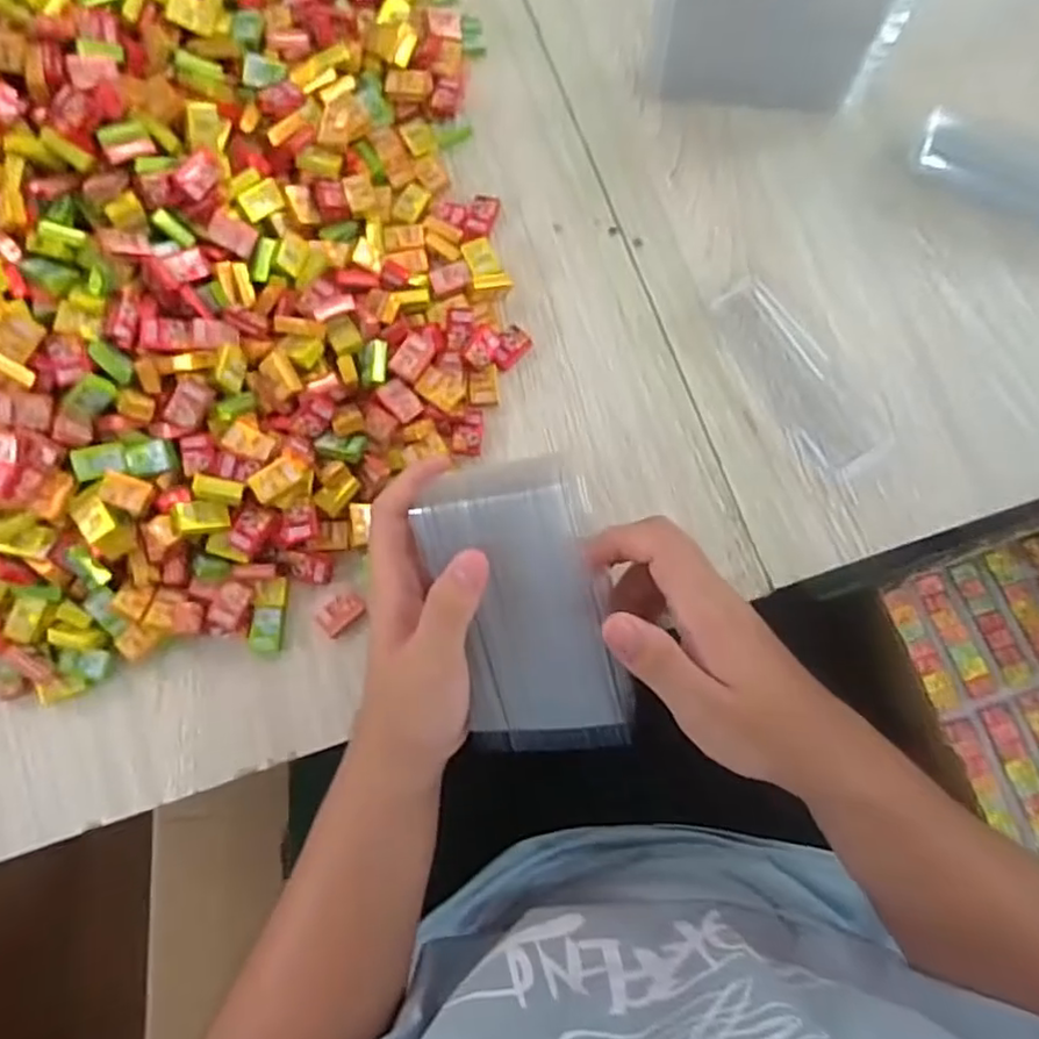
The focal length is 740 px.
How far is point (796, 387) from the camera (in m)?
0.449
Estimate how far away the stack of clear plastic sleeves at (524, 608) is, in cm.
36.0
